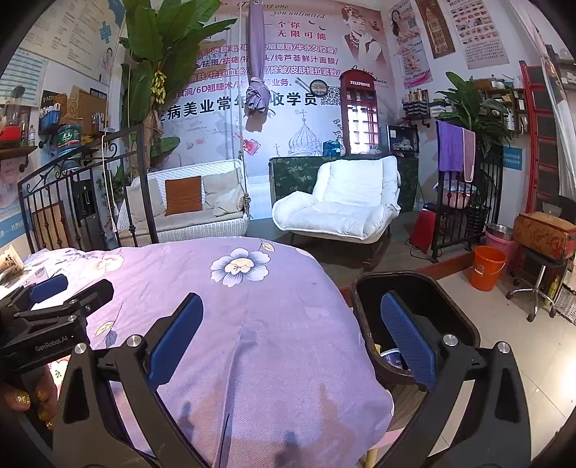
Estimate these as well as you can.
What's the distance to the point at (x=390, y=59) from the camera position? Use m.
Around 2.45 meters.
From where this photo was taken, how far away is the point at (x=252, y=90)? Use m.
Its depth is about 2.05 meters.
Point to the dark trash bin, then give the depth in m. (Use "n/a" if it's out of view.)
(x=442, y=309), 0.37 meters
